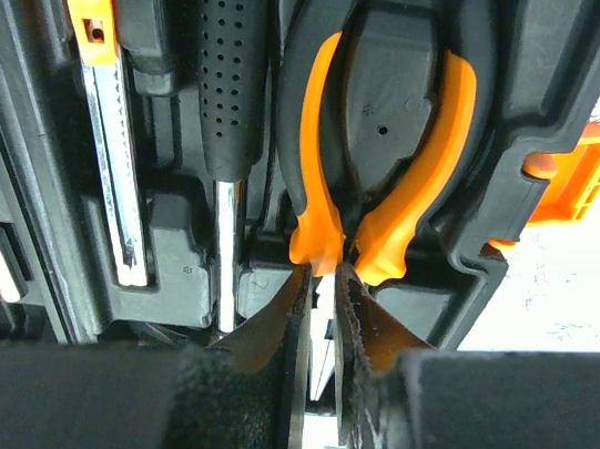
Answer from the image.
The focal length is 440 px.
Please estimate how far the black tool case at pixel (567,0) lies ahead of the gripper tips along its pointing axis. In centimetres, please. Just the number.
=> 2.1
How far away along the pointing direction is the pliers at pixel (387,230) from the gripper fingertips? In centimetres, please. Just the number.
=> 0.8
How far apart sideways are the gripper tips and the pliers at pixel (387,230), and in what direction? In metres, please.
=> right by 0.022
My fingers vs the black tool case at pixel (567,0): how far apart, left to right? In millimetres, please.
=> right by 57
